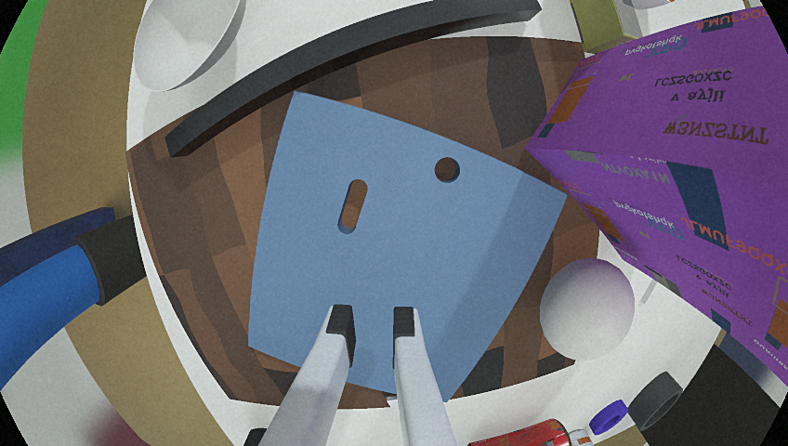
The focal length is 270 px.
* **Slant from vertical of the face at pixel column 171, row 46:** 42°
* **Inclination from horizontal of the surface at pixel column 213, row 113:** 0°
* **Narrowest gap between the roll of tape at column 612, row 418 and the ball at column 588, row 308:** 249 mm
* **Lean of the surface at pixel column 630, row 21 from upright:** 90°
